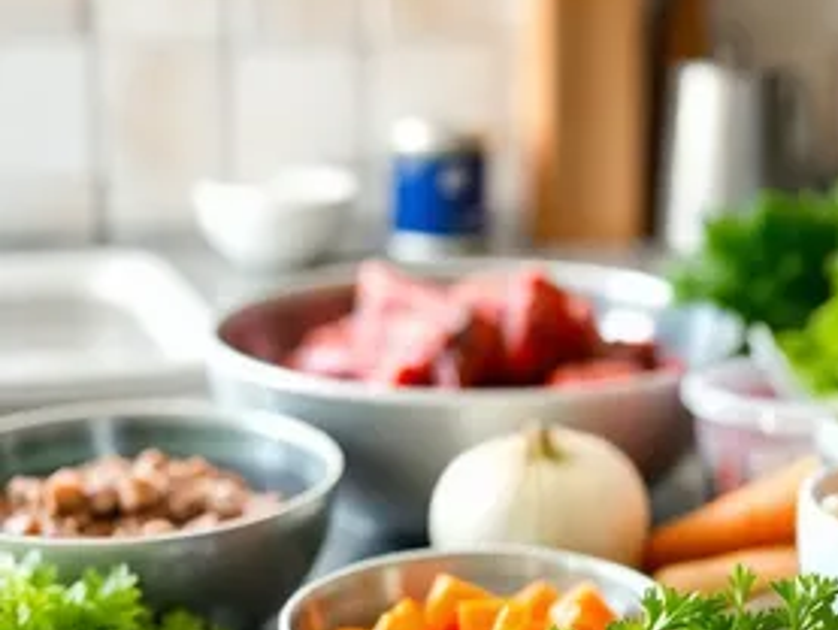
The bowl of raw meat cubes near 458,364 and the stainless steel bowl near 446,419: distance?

The stainless steel bowl near 446,419 lies at a distance from the bowl of raw meat cubes near 458,364 of about 0.04 m.

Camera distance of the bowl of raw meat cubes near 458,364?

The z-distance from the camera to the bowl of raw meat cubes near 458,364 is 1.28 m.

